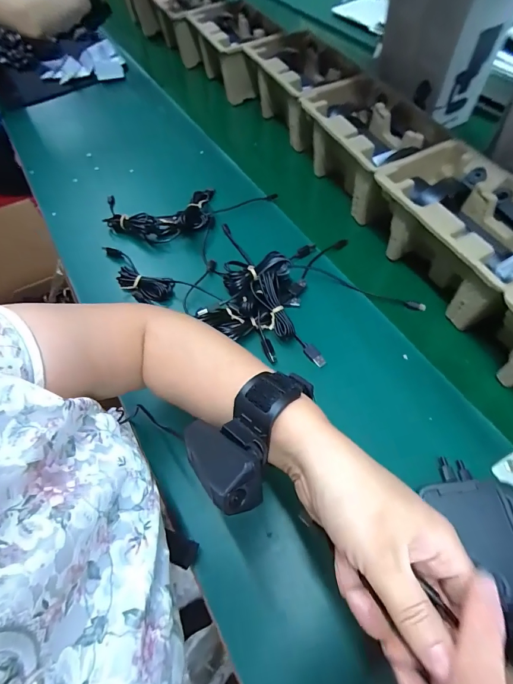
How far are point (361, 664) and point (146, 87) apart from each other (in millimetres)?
1093

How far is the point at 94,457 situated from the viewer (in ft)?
0.770

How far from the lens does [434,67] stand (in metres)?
0.588

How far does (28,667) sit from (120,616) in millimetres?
51

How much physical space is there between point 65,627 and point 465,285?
46.5cm

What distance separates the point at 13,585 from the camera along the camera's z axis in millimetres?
157

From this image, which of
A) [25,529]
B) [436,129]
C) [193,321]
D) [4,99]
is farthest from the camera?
[4,99]

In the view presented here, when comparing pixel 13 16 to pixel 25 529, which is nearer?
pixel 25 529

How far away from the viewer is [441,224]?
0.410 m

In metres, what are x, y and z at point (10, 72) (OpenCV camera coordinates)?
(-0.633, -0.694, 0.902)

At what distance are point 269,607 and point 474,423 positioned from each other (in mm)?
287

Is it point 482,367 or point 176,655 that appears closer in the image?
point 176,655

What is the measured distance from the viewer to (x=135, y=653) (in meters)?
0.185

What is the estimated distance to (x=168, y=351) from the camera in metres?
0.277

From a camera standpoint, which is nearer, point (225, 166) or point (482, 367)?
point (482, 367)

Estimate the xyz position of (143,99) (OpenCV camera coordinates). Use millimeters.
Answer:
(-273, -585, 846)

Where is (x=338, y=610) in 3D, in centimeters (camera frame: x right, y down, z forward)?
(7.3, 23.9, 31.3)

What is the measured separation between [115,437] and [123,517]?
56 millimetres

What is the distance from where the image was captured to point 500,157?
1.638ft

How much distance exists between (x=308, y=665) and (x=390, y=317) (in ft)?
1.267

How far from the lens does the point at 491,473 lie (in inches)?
14.01

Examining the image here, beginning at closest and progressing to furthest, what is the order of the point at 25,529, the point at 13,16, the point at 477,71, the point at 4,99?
the point at 25,529
the point at 477,71
the point at 13,16
the point at 4,99

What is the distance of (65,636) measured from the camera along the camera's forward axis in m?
0.181
